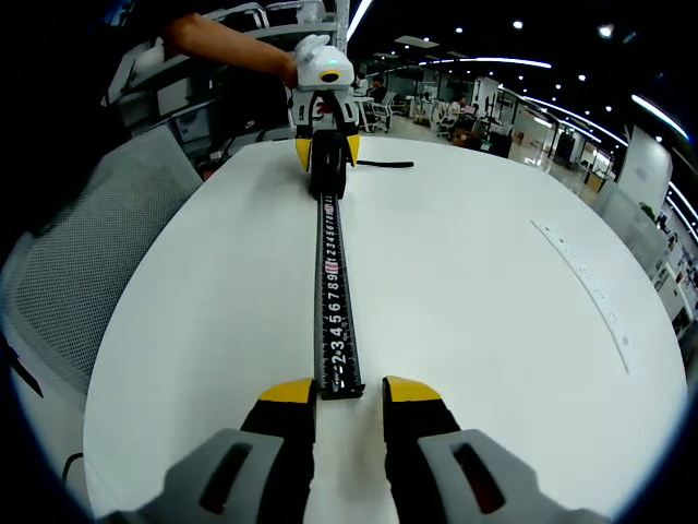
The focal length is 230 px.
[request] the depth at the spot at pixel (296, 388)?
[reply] Somewhere near 8.9 cm.
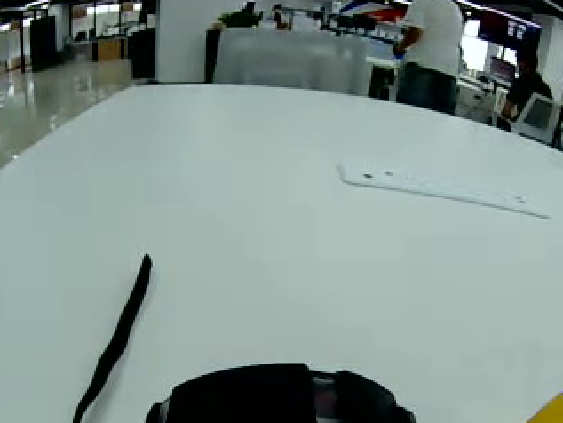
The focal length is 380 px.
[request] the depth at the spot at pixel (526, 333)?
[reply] Somewhere near 22.1 cm.
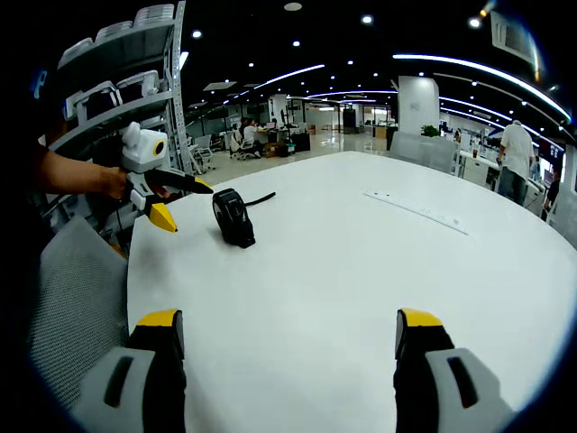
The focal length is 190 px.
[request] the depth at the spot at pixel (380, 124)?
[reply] Somewhere near 517.7 cm.
